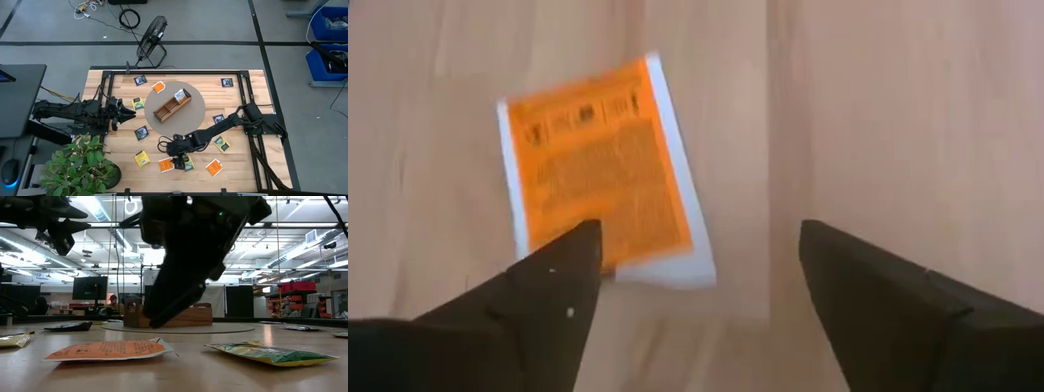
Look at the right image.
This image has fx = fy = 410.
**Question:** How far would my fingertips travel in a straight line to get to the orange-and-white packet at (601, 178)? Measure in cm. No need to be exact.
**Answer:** 4cm

